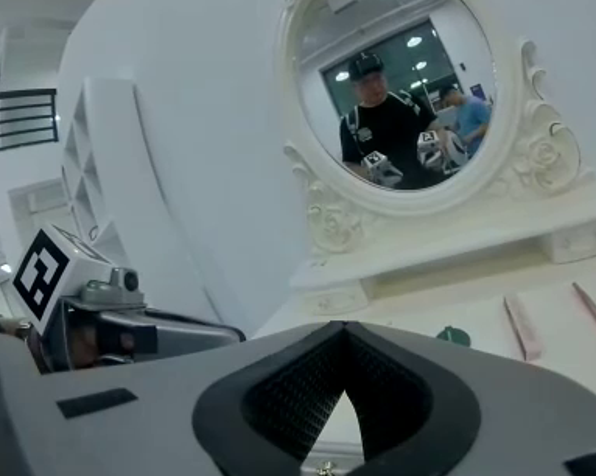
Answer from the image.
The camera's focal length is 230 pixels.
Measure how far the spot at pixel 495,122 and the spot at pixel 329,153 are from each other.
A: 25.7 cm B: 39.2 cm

B: 39.2 cm

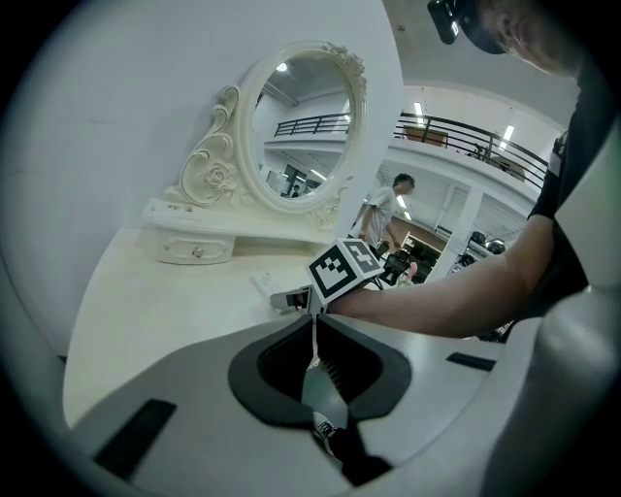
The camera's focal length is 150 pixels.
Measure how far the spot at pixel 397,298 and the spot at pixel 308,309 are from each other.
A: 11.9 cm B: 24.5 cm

A: 11.9 cm

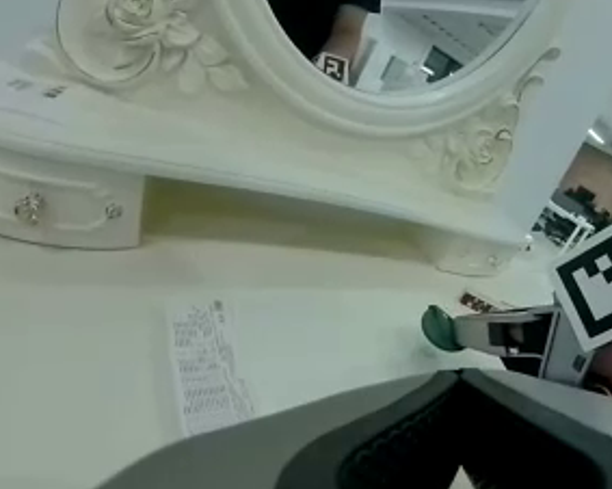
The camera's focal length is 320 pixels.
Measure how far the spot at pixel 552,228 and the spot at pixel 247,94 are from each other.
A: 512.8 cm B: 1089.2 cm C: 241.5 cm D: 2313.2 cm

A: 512.8 cm

